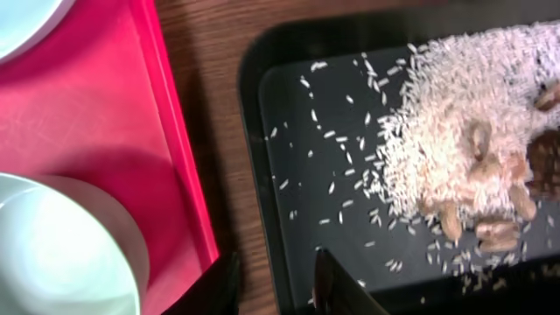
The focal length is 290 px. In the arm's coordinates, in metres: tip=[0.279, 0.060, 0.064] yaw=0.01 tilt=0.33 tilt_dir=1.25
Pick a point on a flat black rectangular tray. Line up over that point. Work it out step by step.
Flat black rectangular tray: at (302, 188)
Where the gripper would land: (263, 200)
Gap right in the picture ≈ 0.023 m
Gap up in the picture ≈ 0.006 m
Picture right, in the arm's axes = (cos(yaw), sin(yaw)) = (cos(0.01), sin(0.01)) = (1.000, 0.010)
Picture up, in the arm's axes = (-sin(yaw), cos(yaw)) = (-0.010, 1.000)
Move = gap right * picture right + gap up * picture up = 0.023 * (1.000, 0.010) + 0.006 * (-0.010, 1.000) = (0.023, 0.006) m
New position = tip + move = (0.279, 0.060) + (0.023, 0.006) = (0.302, 0.066) m
Length of the move = sqrt(0.023^2 + 0.006^2) = 0.024 m
Already lined up (within 0.02 m)? 0.024 >= 0.02, so no
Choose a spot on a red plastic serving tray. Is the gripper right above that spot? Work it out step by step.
Red plastic serving tray: at (106, 131)
Where the gripper would land: (263, 200)
Gap right in the picture ≈ -0.087 m
Gap up in the picture ≈ 0.041 m
Picture right, in the arm's axes = (cos(yaw), sin(yaw)) = (cos(0.01), sin(0.01)) = (1.000, 0.010)
Picture up, in the arm's axes = (-sin(yaw), cos(yaw)) = (-0.010, 1.000)
Move = gap right * picture right + gap up * picture up = -0.087 * (1.000, 0.010) + 0.041 * (-0.010, 1.000) = (-0.087, 0.040) m
New position = tip + move = (0.279, 0.060) + (-0.087, 0.040) = (0.192, 0.100) m
Length of the move = sqrt((-0.087)^2 + 0.040^2) = 0.096 m
Lined up (within 0.02 m)? 0.096 >= 0.02, so no
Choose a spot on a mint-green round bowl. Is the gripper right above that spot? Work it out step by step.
Mint-green round bowl: at (62, 254)
Where the gripper would land: (263, 200)
Gap right in the picture ≈ -0.116 m
Gap up in the picture ≈ -0.029 m
Picture right, in the arm's axes = (cos(yaw), sin(yaw)) = (cos(0.01), sin(0.01)) = (1.000, 0.010)
Picture up, in the arm's axes = (-sin(yaw), cos(yaw)) = (-0.010, 1.000)
Move = gap right * picture right + gap up * picture up = -0.116 * (1.000, 0.010) + (-0.029) * (-0.010, 1.000) = (-0.116, -0.030) m
New position = tip + move = (0.279, 0.060) + (-0.116, -0.030) = (0.163, 0.030) m
Length of the move = sqrt((-0.116)^2 + (-0.030)^2) = 0.120 m
Lined up (within 0.02 m)? 0.120 >= 0.02, so no
